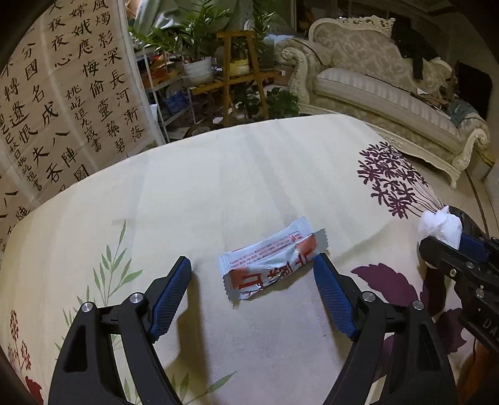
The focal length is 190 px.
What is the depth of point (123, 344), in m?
0.04
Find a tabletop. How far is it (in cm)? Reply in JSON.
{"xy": [249, 174], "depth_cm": 17.4}
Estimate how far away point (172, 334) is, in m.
0.09
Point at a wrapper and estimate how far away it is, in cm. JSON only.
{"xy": [273, 261], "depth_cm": 10.8}
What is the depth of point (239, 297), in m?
0.11
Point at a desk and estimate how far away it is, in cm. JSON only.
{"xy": [218, 187], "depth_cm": 16.7}
